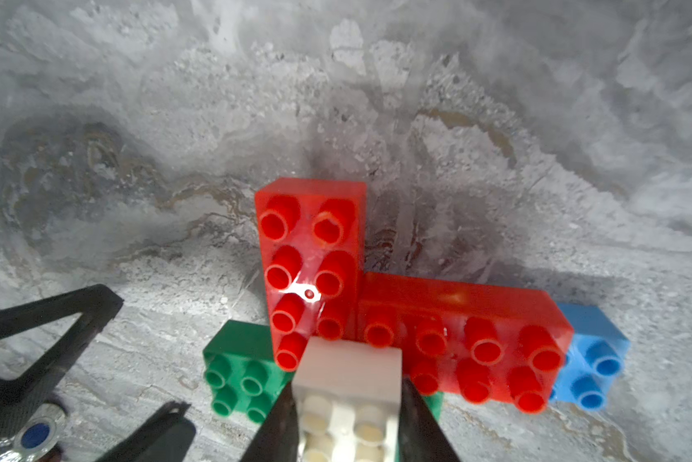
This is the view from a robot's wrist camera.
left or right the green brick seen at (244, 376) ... left
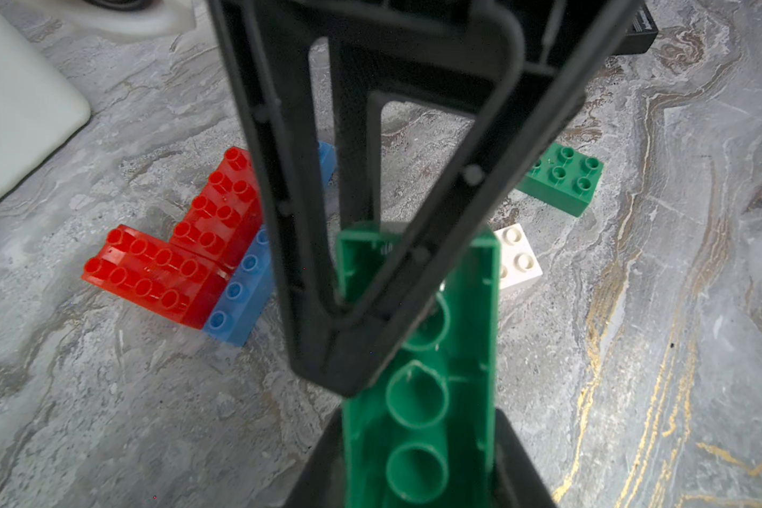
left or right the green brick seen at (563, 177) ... right
